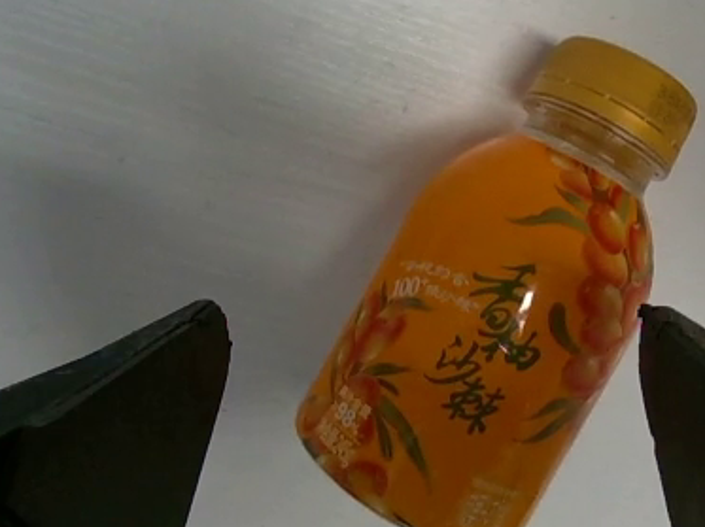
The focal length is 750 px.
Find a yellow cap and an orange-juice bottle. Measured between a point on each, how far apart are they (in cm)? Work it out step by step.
Yellow cap: pixel (590, 74), depth ≈ 17.0 cm
Orange-juice bottle: pixel (460, 382), depth ≈ 15.6 cm
Gap in the image plane ≈ 7.4 cm
Depth gap = 17.0 − 15.6 = 1.4 cm
Straight-line distance = √(gap in the image plane² + depth gap²) = √(7.4² + 1.4²) = 7.5 cm
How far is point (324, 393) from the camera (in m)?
0.171
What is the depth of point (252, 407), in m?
0.223
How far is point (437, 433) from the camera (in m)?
0.156
